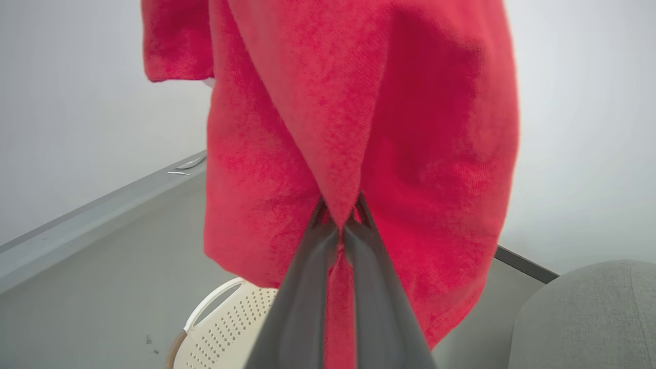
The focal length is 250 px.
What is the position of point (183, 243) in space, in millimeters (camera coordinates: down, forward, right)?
(152, 642, -367)

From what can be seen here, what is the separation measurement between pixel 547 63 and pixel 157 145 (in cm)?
85.8

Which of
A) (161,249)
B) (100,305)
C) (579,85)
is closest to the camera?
(579,85)

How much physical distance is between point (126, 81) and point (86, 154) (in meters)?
0.18

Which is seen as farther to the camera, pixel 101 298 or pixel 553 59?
pixel 101 298

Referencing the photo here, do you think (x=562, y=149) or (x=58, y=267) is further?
(x=58, y=267)

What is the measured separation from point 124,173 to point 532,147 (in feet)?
3.02

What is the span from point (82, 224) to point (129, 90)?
0.34m

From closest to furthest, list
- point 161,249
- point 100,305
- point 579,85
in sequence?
1. point 579,85
2. point 100,305
3. point 161,249

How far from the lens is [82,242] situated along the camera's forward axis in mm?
596

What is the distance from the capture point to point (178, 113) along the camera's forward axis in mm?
652

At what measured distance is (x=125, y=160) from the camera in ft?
2.00

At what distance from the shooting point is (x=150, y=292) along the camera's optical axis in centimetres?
54.0

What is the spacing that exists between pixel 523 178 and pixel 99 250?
3.254 feet

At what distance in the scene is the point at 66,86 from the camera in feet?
1.56

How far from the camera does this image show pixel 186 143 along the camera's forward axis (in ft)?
2.30

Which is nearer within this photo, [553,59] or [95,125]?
[553,59]

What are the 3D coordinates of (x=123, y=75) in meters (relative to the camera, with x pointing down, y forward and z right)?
(-0.235, 0.534, -0.440)

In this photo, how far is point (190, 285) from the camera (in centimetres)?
56.5

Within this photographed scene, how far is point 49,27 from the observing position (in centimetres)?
41.9

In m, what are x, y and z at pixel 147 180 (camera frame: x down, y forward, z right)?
(-0.010, 0.667, -0.479)

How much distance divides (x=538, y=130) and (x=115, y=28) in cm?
85.7

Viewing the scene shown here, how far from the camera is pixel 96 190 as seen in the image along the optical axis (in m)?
0.59
